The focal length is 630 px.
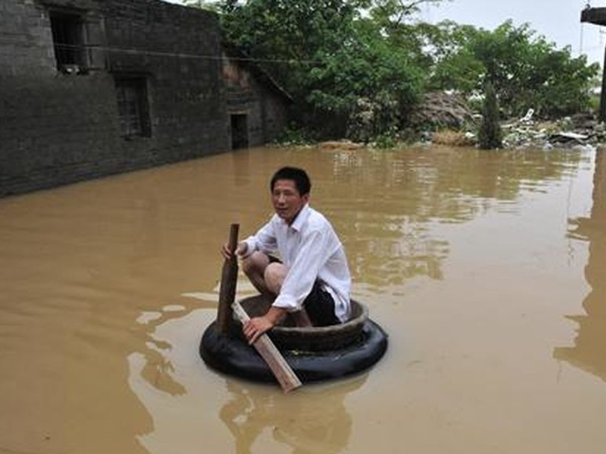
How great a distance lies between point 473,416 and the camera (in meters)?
3.10

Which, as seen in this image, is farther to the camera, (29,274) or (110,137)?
(110,137)

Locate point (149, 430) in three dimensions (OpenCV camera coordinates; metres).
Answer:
(-0.72, 0.96, 2.99)

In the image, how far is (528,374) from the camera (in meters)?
3.54

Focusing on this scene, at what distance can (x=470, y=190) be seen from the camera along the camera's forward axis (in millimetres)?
9585

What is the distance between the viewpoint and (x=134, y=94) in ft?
43.2

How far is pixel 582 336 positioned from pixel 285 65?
1495 centimetres

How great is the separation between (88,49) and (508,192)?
781cm

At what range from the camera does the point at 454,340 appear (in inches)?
158

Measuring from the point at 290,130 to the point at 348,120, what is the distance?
196cm

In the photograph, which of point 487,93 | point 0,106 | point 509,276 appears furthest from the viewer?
point 487,93

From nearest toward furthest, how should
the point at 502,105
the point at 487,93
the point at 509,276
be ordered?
the point at 509,276
the point at 487,93
the point at 502,105

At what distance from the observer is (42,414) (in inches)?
122

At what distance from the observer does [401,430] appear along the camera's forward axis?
9.84ft

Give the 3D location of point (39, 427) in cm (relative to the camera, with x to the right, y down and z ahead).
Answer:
(-122, 93, 298)

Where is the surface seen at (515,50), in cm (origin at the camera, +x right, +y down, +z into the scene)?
(779, -647, 2292)

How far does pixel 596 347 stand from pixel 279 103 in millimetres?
15372

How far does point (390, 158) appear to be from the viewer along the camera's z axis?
1399cm

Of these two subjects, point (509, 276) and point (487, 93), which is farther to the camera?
point (487, 93)

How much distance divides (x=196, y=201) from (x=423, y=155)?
7.11 m

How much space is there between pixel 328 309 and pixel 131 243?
358 centimetres

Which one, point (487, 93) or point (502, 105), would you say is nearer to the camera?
point (487, 93)

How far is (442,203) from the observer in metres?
8.59
